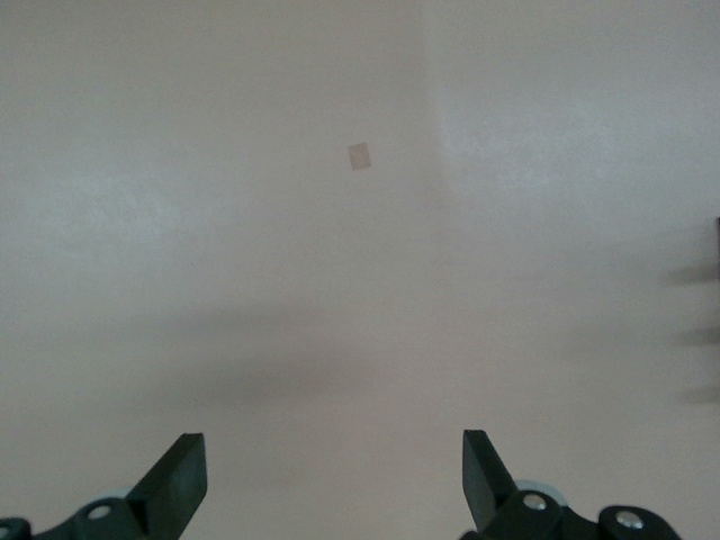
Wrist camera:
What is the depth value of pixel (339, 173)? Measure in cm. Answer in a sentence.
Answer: The z-distance from the camera to pixel (339, 173) is 53.1 centimetres.
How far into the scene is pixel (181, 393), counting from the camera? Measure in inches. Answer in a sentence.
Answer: The camera sees pixel (181, 393) at a depth of 22.7 inches.
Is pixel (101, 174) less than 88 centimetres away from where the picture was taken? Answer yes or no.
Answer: Yes.
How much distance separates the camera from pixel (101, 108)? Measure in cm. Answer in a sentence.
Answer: The depth of pixel (101, 108) is 54.0 centimetres.
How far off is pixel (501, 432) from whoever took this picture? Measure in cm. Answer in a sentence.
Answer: Relative to the camera, pixel (501, 432) sits at a depth of 55.5 centimetres.
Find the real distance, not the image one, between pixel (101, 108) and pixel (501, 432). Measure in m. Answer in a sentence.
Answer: The Euclidean distance from pixel (101, 108) to pixel (501, 432) measures 0.649 metres.
